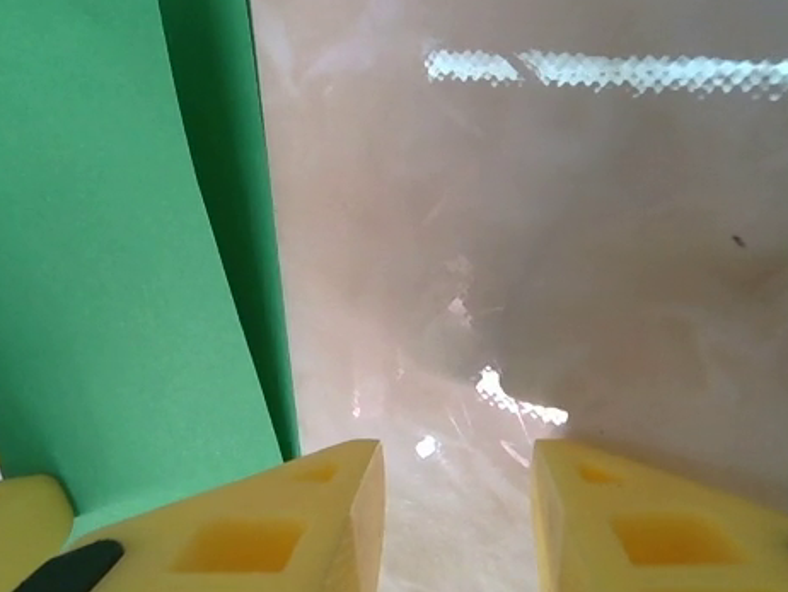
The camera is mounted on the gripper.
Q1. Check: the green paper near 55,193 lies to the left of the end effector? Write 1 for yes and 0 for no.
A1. 1

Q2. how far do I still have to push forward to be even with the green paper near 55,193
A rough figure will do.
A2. 0.04 m

